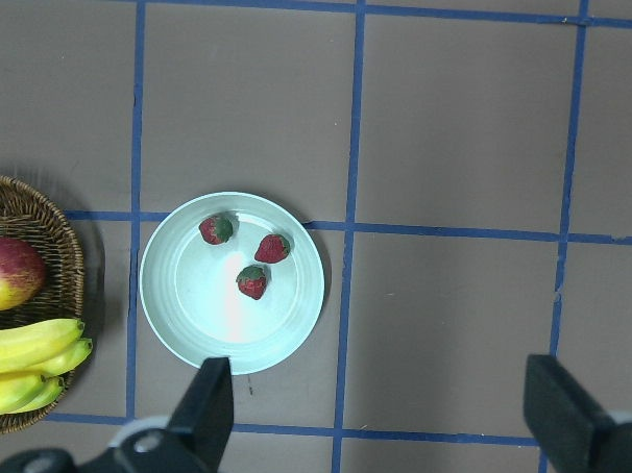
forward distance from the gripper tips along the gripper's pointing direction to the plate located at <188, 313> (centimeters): 36.7
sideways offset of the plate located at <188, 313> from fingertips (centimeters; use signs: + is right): -19.2
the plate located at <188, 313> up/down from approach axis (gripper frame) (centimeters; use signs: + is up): -11.2
